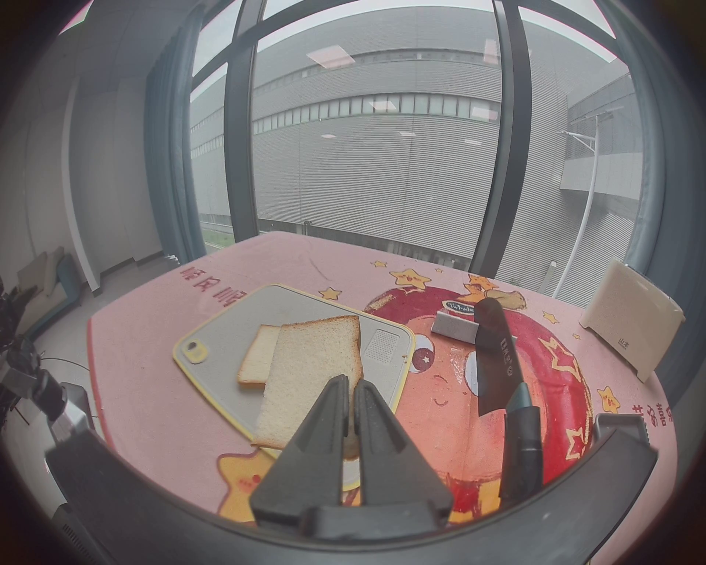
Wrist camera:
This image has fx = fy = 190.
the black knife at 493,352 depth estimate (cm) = 16.6
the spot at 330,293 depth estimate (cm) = 31.6
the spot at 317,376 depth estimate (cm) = 9.1
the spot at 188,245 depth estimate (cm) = 142.1
